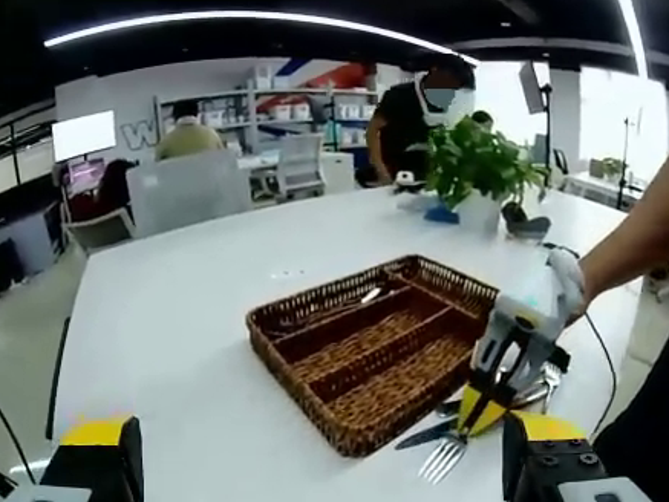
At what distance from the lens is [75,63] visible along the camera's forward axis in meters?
3.13

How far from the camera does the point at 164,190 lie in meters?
1.08

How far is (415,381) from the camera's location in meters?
0.36

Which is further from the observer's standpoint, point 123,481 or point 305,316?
point 305,316

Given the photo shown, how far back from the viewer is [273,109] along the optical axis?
16.539ft

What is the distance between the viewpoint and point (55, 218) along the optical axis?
10.552ft

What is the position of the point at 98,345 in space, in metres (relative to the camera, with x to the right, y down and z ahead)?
(-0.383, 0.145, 0.407)

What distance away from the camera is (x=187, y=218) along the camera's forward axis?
1128mm

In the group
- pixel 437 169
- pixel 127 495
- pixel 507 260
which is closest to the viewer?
pixel 127 495

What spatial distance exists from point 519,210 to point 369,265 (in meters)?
0.54

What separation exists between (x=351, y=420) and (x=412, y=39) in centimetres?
560.8

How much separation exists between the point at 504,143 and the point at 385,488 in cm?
84.4

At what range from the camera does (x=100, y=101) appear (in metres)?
3.77

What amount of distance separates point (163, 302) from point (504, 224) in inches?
39.50

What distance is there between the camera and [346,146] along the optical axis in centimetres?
497.0

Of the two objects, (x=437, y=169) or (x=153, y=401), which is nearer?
(x=153, y=401)

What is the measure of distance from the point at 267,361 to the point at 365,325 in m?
0.16

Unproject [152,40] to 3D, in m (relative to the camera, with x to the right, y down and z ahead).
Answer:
(-2.648, -3.324, 3.577)

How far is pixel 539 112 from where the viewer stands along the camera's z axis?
5.753ft

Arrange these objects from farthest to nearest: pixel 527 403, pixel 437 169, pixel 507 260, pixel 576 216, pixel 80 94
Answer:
pixel 80 94
pixel 576 216
pixel 437 169
pixel 507 260
pixel 527 403

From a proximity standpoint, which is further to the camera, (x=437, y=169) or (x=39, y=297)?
(x=39, y=297)

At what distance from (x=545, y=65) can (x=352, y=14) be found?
10.607 ft

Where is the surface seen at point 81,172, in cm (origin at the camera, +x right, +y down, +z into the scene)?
(-234.4, -82.4, 230.1)
